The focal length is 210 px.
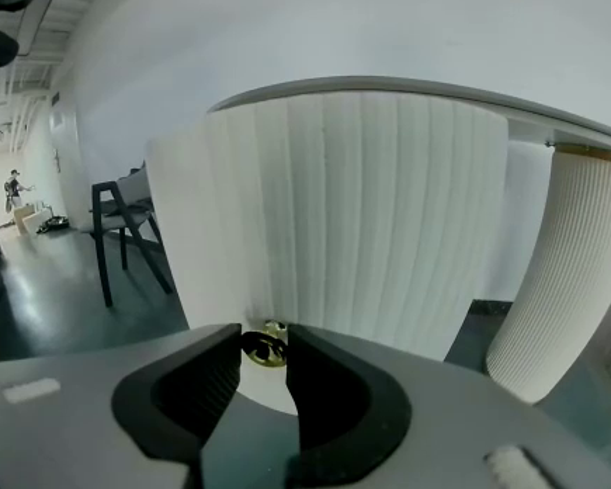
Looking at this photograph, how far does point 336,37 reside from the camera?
0.57 m

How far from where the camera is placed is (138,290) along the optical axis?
93.6 centimetres

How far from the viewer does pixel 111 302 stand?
80.1 cm

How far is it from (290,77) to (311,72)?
0.09 m

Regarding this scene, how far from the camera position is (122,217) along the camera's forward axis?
0.70 meters

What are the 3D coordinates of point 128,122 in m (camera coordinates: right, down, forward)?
(-1.173, -0.812, 0.964)

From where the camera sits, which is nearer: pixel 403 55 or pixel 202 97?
pixel 403 55

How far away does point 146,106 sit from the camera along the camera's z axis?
34.68 inches

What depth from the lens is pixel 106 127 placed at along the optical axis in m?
1.03

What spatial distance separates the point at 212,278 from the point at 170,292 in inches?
42.35

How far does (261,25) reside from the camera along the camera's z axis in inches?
23.50

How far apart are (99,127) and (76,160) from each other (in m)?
0.78

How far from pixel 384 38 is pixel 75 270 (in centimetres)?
223.9

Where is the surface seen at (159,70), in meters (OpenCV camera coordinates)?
(-0.797, -0.985, 0.772)

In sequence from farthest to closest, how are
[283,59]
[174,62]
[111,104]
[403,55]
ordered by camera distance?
[111,104], [174,62], [283,59], [403,55]

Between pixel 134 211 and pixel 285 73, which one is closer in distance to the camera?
pixel 285 73

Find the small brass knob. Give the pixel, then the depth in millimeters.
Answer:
[264, 349], 105 millimeters

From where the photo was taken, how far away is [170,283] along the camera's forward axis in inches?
40.40
